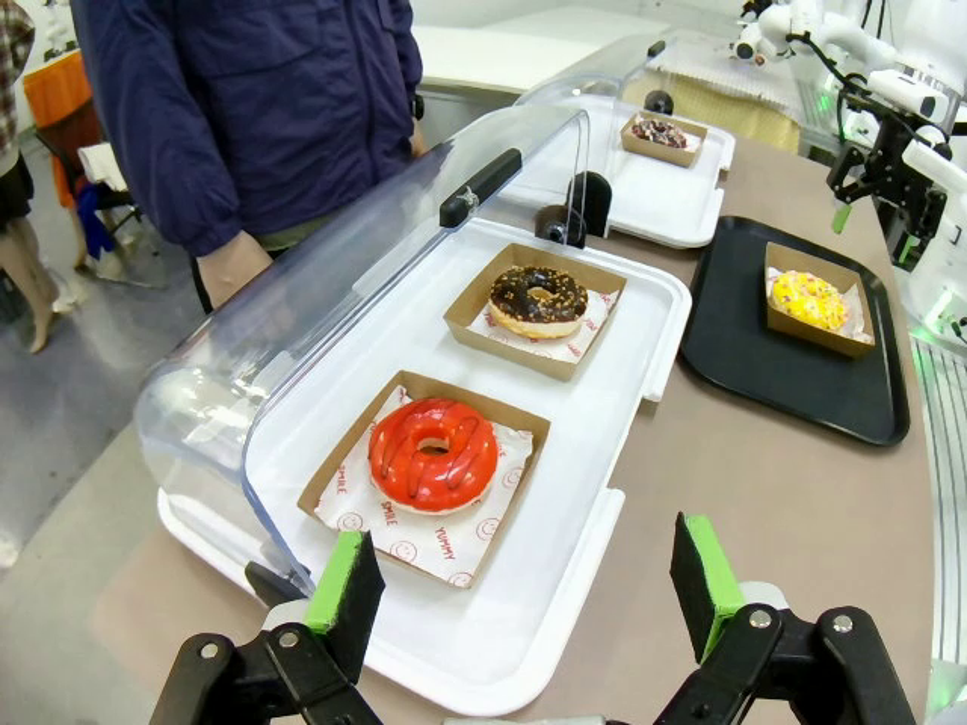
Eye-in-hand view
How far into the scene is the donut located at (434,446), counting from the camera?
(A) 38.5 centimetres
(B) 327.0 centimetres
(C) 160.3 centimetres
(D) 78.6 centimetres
(A) 38.5 centimetres
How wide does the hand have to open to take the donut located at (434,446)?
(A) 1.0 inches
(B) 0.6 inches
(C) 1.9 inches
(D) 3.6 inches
(D) 3.6 inches
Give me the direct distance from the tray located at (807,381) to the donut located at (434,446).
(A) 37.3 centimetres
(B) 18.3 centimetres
(A) 37.3 centimetres
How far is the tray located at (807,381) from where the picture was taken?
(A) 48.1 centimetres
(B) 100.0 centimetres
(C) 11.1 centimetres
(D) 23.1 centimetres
(A) 48.1 centimetres
